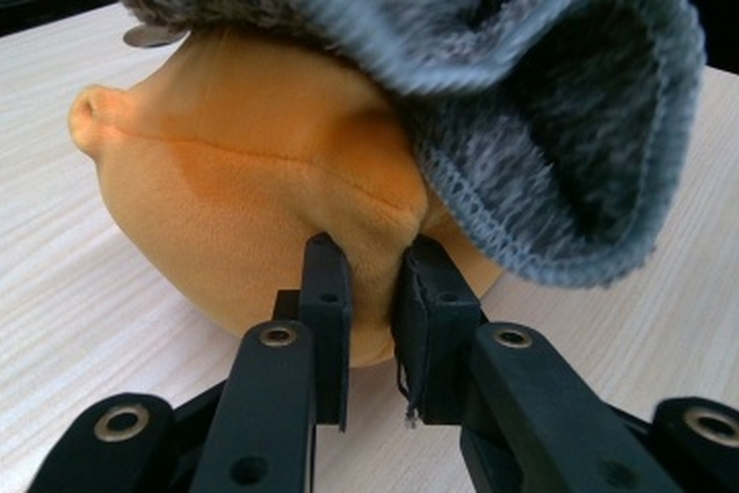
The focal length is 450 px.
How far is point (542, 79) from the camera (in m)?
0.098
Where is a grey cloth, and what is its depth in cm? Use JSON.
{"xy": [542, 87], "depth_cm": 9.8}
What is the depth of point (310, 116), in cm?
8.9
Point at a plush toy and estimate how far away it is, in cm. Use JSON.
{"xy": [378, 122], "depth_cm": 9.0}
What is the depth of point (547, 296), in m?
0.189
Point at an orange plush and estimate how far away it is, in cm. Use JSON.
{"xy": [249, 148], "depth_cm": 9.4}
